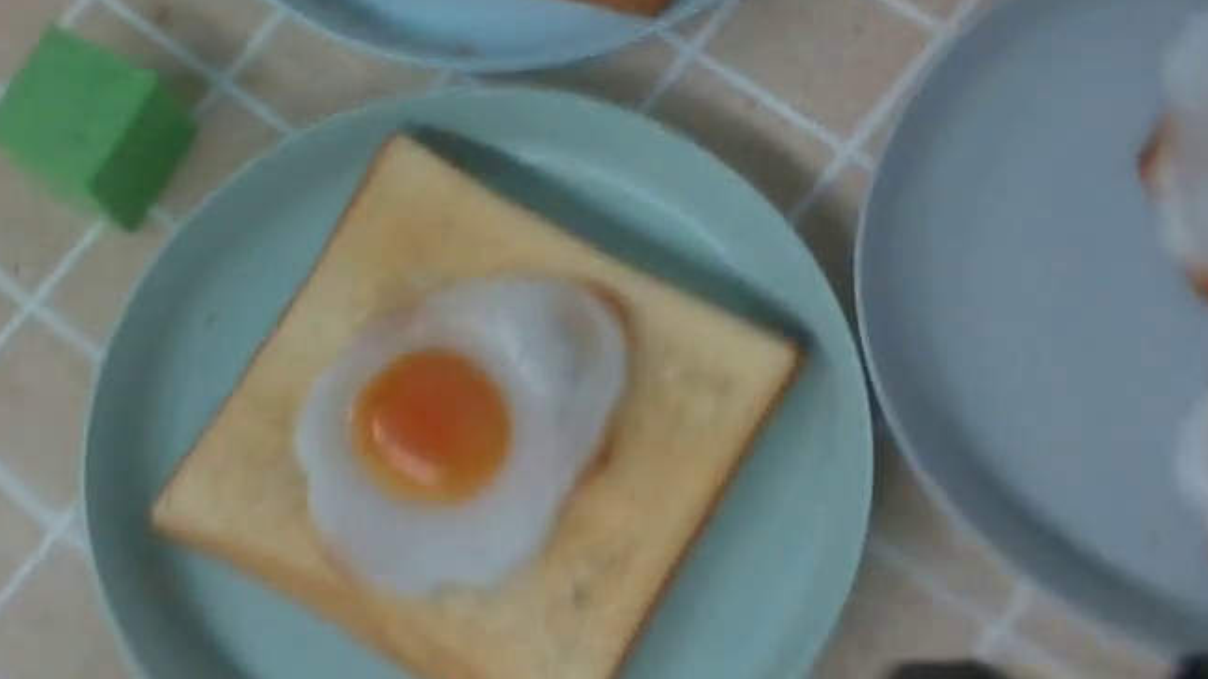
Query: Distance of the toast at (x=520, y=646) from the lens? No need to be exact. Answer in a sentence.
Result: The toast at (x=520, y=646) appears at a camera distance of 38 cm.
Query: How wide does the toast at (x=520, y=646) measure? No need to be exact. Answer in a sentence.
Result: From the image, the width of the toast at (x=520, y=646) is estimated at 11 cm.
